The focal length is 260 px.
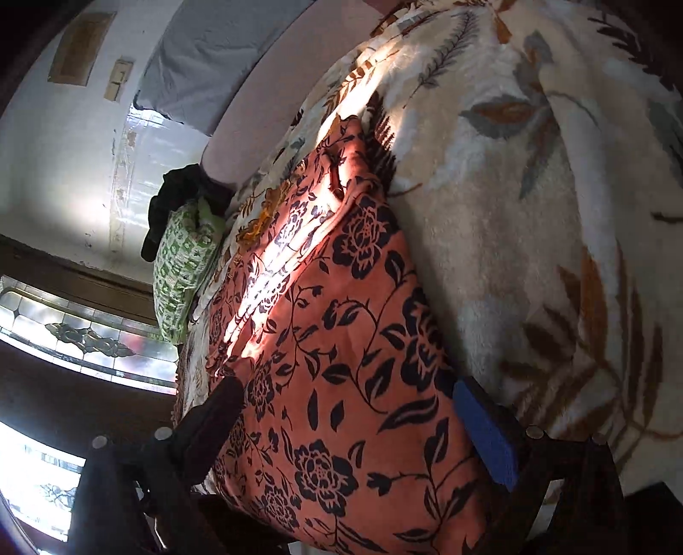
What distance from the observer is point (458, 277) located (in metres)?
0.144

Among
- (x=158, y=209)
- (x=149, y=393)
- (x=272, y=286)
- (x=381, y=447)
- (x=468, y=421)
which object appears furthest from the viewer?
(x=149, y=393)

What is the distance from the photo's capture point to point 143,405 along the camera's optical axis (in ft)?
2.967

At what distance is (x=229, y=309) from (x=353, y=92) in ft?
1.442

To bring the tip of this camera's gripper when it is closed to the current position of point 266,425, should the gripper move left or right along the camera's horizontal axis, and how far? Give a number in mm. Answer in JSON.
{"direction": "left", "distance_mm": 88}

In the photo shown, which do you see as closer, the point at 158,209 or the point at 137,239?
the point at 158,209

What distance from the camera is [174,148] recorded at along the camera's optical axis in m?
0.711

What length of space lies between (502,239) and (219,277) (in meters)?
0.596

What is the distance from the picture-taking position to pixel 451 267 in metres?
0.150

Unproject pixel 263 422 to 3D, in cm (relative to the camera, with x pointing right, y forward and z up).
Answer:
(-9.3, 26.1, -13.5)

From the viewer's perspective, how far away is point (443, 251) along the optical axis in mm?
158

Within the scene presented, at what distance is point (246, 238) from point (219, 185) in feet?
0.947

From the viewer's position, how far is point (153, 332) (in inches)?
44.23

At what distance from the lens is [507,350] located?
0.111m

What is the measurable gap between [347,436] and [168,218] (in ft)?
2.838

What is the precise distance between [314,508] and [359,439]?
0.097 meters

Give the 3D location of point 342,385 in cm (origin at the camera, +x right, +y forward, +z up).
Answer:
(-0.3, 18.6, -6.2)

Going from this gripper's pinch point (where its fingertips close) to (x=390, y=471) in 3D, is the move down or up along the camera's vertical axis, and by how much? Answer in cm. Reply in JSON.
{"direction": "down", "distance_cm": 6.9}

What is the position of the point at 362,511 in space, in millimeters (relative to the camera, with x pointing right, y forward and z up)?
(11, 144, -151)

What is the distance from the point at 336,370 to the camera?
0.646 feet

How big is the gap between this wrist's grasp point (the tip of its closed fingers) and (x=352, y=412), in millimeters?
60

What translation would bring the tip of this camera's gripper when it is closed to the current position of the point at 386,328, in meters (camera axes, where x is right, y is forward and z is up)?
(0.025, 0.043, 0.018)

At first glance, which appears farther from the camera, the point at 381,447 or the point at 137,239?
the point at 137,239

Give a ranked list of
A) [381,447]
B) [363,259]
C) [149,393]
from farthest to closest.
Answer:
[149,393] > [363,259] > [381,447]

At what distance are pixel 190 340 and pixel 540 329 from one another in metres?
0.979

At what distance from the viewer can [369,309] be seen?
0.619 ft
